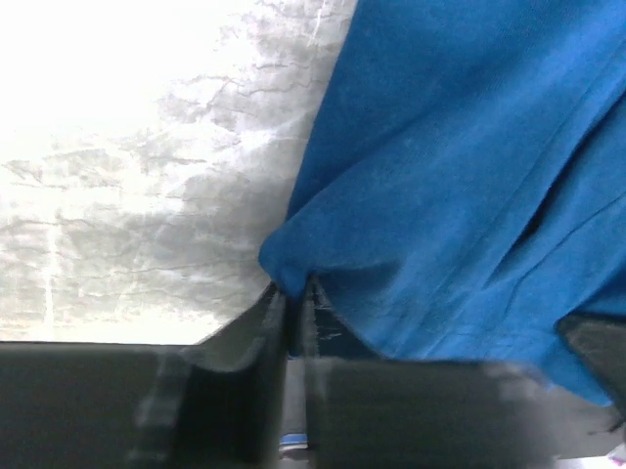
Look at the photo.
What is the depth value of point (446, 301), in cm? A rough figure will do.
about 18 centimetres

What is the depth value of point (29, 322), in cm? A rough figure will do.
about 14 centimetres

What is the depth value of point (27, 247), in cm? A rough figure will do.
about 12 centimetres

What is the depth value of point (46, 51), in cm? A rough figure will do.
about 9 centimetres

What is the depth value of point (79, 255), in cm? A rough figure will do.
about 13 centimetres

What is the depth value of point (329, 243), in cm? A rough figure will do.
about 15 centimetres

